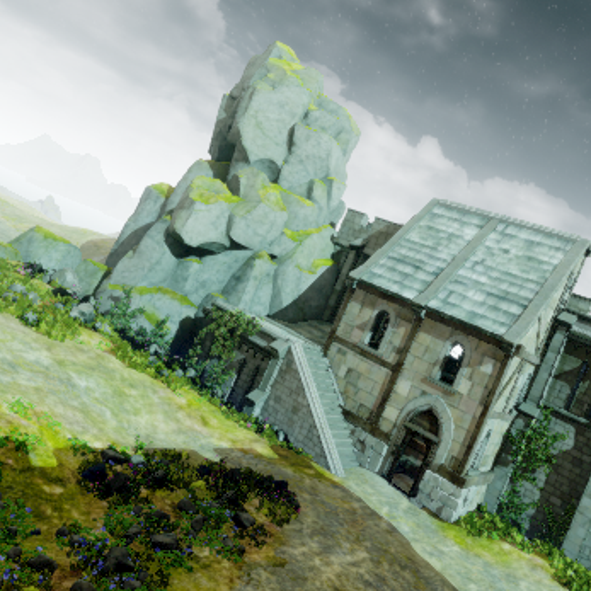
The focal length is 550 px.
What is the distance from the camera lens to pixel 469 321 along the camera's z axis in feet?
73.0

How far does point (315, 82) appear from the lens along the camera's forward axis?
35.3 metres

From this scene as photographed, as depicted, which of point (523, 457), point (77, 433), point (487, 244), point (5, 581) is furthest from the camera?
point (487, 244)

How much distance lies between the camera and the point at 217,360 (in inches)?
1078

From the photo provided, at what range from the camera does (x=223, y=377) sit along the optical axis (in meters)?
26.6

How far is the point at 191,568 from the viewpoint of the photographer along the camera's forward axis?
1226 centimetres

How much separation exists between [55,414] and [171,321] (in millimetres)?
13472

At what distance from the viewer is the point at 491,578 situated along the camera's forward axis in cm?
1798

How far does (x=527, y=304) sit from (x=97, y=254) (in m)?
56.6

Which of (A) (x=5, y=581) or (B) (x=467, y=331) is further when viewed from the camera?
(B) (x=467, y=331)

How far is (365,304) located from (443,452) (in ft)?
25.0

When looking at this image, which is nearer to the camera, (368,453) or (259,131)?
(368,453)

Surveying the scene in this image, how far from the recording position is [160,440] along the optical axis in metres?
19.0

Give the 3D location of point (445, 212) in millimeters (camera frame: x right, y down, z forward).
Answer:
(8132, -4521, 28317)

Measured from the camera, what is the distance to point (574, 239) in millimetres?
24174

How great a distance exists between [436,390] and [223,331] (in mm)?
10521

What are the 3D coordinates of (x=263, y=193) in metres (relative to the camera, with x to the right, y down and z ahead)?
(-1.66, -5.78, 30.58)

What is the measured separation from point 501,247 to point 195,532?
733 inches

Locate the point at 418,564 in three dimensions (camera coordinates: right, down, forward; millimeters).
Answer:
(3855, 8230, 16877)

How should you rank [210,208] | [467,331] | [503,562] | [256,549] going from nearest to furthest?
[256,549]
[503,562]
[467,331]
[210,208]

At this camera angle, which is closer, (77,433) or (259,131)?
(77,433)

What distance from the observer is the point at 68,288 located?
28.2 m

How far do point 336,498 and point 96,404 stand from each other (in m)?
8.68
